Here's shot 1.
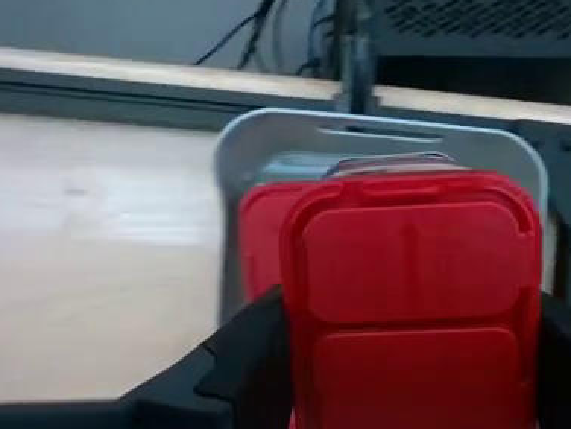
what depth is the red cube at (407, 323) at Approx. 85 millimeters
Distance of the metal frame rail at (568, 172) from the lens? Approx. 240 millimeters
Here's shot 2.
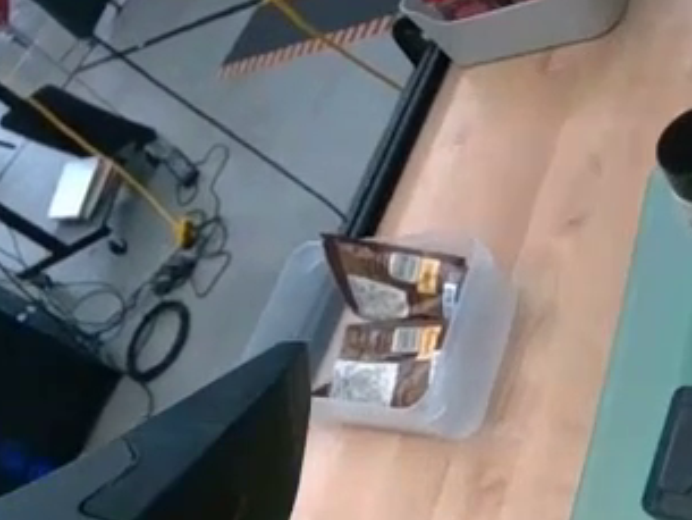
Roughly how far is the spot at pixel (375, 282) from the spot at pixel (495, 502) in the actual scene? Approx. 183 millimeters
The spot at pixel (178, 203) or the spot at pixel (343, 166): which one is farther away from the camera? The spot at pixel (178, 203)
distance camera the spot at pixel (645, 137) Approx. 503 millimeters
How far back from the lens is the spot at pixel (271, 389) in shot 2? Approx. 92 millimeters
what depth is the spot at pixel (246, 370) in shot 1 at Approx. 69 millimeters
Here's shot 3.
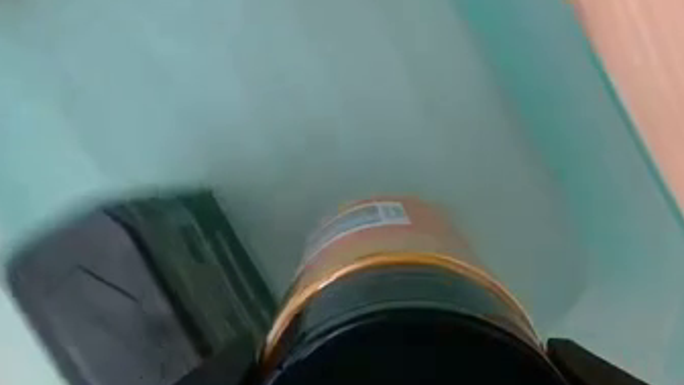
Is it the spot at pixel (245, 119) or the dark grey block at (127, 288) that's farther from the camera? The spot at pixel (245, 119)
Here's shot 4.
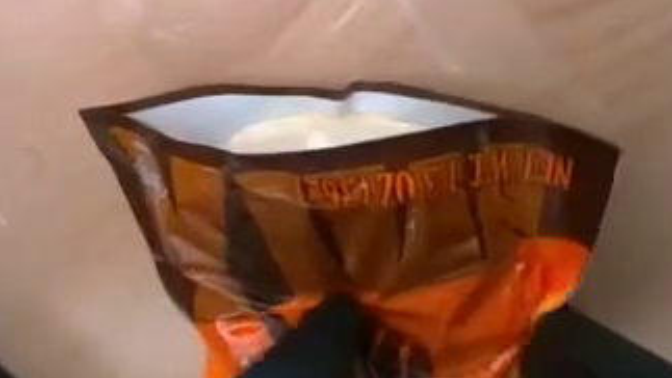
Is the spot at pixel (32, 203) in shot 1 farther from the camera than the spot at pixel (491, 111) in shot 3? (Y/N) Y
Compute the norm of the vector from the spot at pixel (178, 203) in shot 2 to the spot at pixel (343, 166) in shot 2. Approx. 937 millimeters
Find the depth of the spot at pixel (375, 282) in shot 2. Approx. 540 millimeters
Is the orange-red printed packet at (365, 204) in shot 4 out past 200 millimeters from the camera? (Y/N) N
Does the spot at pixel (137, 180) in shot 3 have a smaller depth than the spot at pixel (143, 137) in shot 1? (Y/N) Y
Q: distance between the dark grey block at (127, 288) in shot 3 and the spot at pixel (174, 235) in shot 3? Approx. 25 millimeters
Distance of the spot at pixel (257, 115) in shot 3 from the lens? Approx. 215 millimeters
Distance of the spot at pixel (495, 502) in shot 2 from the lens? Approx. 427 millimeters
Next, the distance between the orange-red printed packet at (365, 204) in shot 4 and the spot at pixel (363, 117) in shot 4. Approx. 12 millimeters
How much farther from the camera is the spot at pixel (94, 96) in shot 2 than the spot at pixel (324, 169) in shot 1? 4308 millimeters
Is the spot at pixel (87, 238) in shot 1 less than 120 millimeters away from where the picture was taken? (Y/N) N
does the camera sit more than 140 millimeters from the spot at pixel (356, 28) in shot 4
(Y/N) N
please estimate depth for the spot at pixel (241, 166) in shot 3 Approx. 216 millimeters
